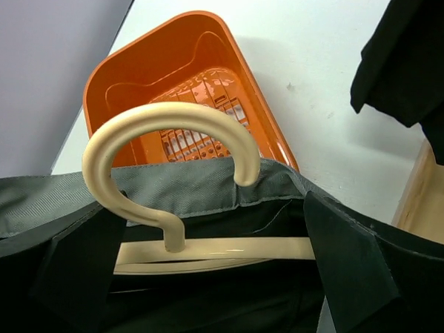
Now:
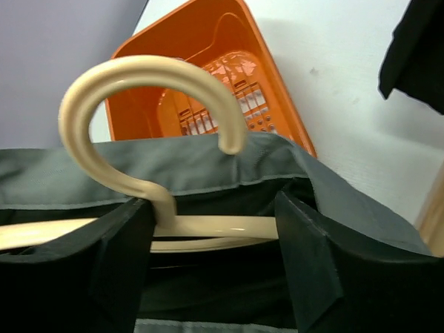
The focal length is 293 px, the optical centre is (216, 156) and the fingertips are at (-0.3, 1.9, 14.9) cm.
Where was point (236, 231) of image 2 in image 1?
[240, 252]
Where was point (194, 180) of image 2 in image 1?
[196, 203]
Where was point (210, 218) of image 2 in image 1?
[219, 240]
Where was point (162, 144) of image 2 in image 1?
[166, 169]
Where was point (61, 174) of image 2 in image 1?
[66, 201]
